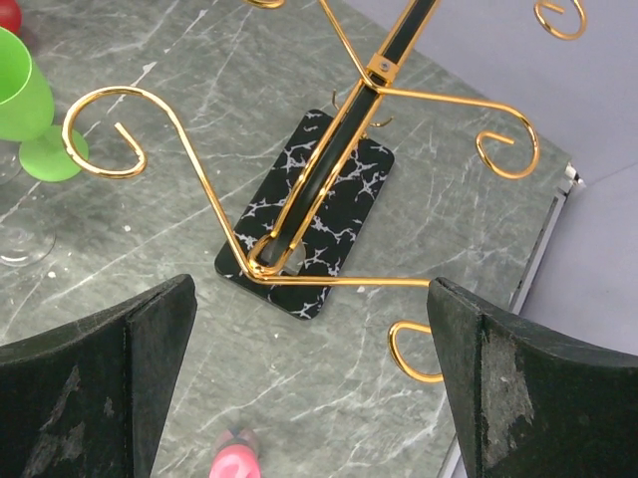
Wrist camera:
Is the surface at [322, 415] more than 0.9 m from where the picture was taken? Nope.
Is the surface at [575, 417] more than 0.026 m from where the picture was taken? Yep.
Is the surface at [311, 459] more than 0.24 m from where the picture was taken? Yep.
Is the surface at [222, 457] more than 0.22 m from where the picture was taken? Yep.
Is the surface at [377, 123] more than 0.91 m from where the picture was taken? Nope.
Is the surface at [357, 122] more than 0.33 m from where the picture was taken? Nope.
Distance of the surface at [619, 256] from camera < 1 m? Yep.
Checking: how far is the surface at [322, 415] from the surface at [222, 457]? roughly 0.163 m
